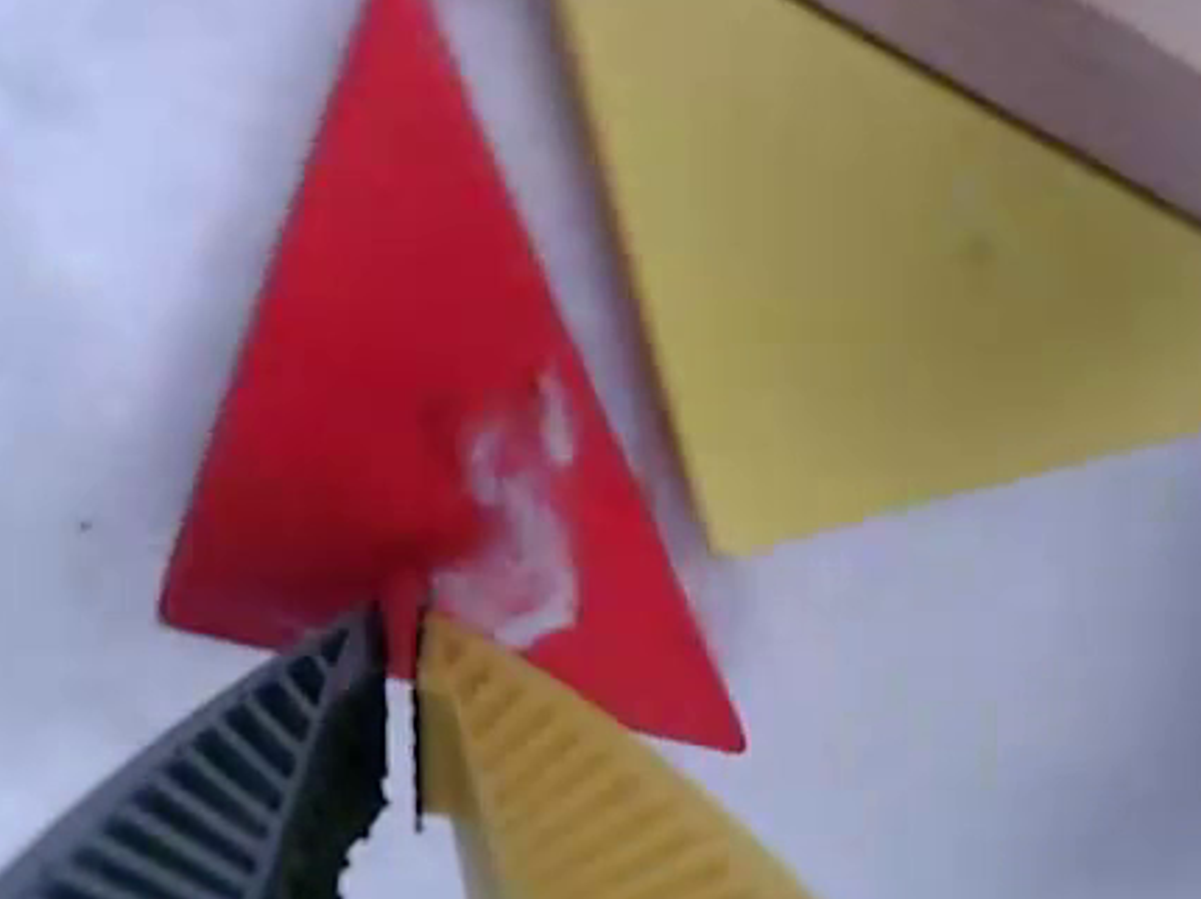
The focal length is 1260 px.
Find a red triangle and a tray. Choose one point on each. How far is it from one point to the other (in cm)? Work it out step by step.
Red triangle: at (409, 406), depth: about 12.1 cm
Tray: at (964, 15), depth: about 10.5 cm
Gap in the image plane: about 5.7 cm
Depth gap = 12.1 - 10.5 = 1.6 cm
Distance = sqrt(gap in the image plane^2 + depth gap^2) = sqrt(5.7^2 + 1.6^2) = 5.9 cm
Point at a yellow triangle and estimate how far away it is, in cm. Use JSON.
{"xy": [881, 297], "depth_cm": 11.7}
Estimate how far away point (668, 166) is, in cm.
11.0
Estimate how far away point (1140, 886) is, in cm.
17.2
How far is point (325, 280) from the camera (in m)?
0.12
